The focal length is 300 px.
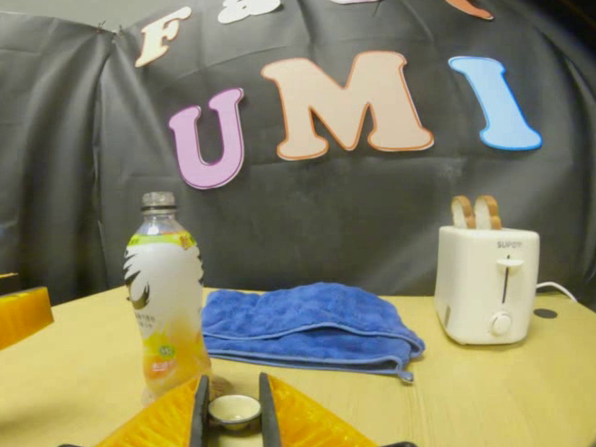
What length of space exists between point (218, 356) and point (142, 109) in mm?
1009

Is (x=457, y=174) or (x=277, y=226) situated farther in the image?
(x=277, y=226)

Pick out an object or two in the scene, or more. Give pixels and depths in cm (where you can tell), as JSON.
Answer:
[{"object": "counter", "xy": [516, 409]}, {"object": "toaster", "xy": [486, 280], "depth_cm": 30.0}, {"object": "lid knob", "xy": [234, 409], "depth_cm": 10.2}, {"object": "towel", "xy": [309, 326], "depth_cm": 33.1}]

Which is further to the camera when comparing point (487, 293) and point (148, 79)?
point (148, 79)

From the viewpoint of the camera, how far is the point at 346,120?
660mm

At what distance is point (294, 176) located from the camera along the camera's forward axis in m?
0.715

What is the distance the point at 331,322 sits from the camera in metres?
0.331

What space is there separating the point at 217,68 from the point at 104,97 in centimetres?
61.0

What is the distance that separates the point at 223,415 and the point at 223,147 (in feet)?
2.559

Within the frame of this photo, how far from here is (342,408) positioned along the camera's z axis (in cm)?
21.4

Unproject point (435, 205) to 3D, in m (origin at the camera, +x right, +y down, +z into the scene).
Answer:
(0.307, -0.053, 0.596)

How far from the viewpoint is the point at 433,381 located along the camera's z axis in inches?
9.69

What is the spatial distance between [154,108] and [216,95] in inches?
10.89

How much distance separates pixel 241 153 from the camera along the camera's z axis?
0.757m

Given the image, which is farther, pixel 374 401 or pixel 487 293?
pixel 487 293

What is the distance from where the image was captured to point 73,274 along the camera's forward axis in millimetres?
786

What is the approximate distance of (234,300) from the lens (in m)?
0.455

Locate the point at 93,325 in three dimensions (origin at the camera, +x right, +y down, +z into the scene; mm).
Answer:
(-373, 207, 407)
